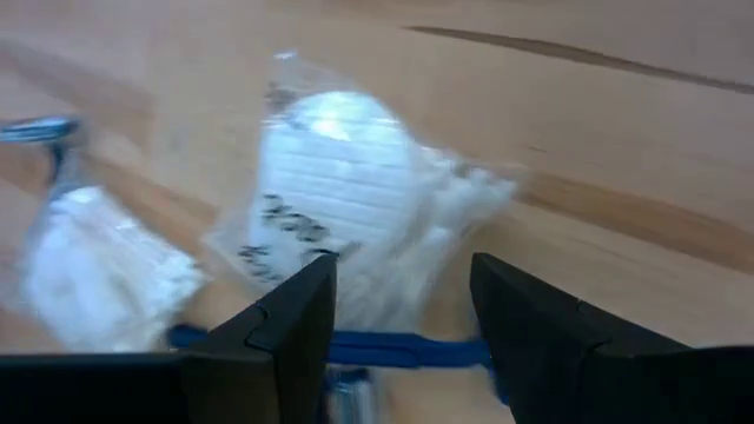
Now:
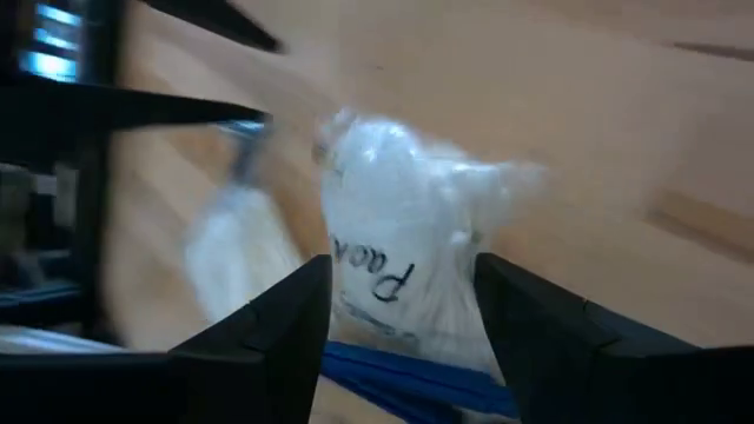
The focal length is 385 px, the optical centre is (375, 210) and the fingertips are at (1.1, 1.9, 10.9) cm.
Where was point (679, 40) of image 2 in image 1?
[411, 24]
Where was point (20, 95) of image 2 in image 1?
out of view
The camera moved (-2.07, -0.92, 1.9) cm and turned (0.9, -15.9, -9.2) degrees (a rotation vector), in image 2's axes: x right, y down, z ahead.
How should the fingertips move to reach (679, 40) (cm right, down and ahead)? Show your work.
In image 1: (411, 24)
Lens distortion: small
Without the rotation = (411, 24) rotated by (-0.9, 15.9, 9.2) degrees = (556, 35)
Shift in x = 556 - 679 = -123 px
Pixels from centre = 556 - 375 = 181 px
Depth = (focal length * move right - pixels from centre * move ahead) / shift = (385 * (-2.07) - 181 * 1.9) / (-123) = (-796.95 - 343.9) / (-123) = -1140.85 / (-123) = 9.3 cm
Right of the camera = (x - centre x) * depth / focal length = (679 - 375) * 9.3 / 385 = 7.3 cm
Down from the camera = (y - centre y) * depth / focal length = (40 - 210) * 9.3 / 385 = -4.1 cm
Offset = (right, down, depth) - fingertips = (7.3, -4.1, 9.3) - (1.1, 1.9, 10.9) = (6.2, -6.0, -1.6) cm
Between the fingers? no
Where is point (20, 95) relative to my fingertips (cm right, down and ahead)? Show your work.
In image 1: out of view, so can't triangulate
Depth by eye ~ 11.3 cm
Right of the camera ~ -10.6 cm
Down from the camera ~ -3.4 cm
Offset = (right, down, depth) - fingertips = (-10.6, -3.4, 11.3) - (1.1, 1.9, 10.9) = (-11.7, -5.3, 0.4) cm
Between the fingers? no
